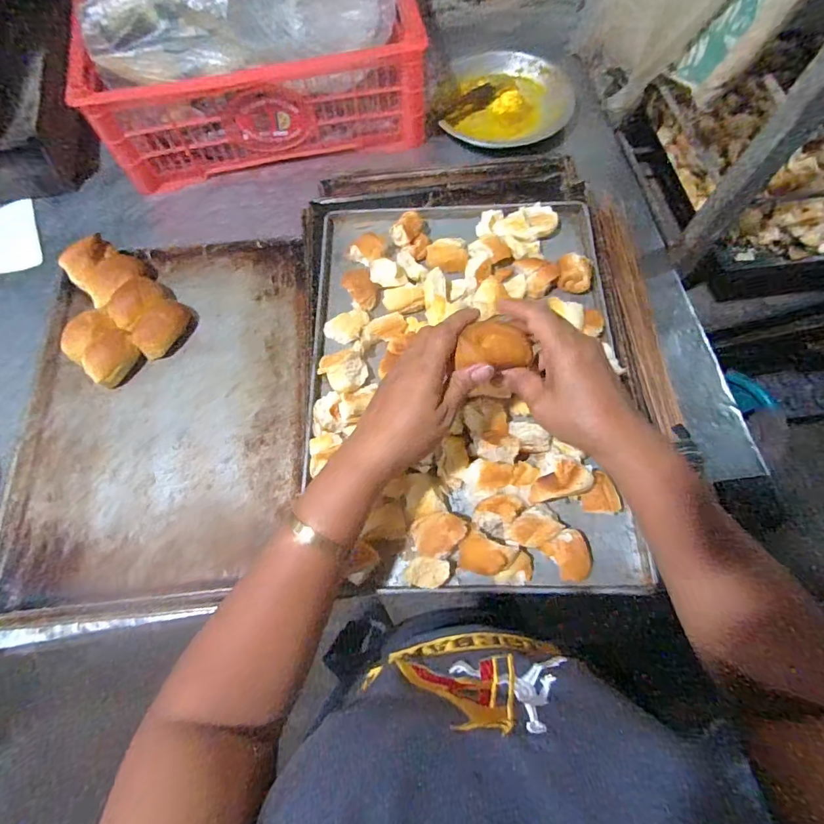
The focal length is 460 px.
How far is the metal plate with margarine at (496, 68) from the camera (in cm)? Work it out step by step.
Edges: (438, 123), (568, 123)
Actual size ≈ 20.4 cm
Size in pixels = 568 − 438 = 130 px
Depth = focal length × actual size / size in pixels = 460 × 20.4 / 130 = 72.2 cm
